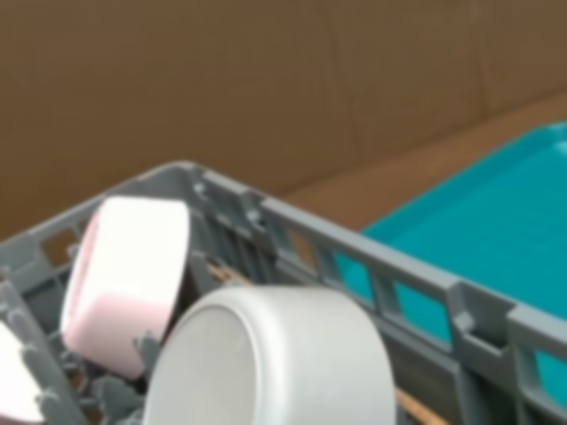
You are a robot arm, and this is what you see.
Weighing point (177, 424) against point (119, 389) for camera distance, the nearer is point (177, 424).
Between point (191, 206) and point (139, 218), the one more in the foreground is point (139, 218).
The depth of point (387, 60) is 58.5 cm.
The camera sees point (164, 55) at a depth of 53.9 cm.
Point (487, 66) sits 61.1 cm from the camera.
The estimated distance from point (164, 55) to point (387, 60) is 21.3 cm.
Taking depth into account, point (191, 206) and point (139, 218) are 13.3 cm apart.
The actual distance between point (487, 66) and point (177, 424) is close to 51.5 cm.
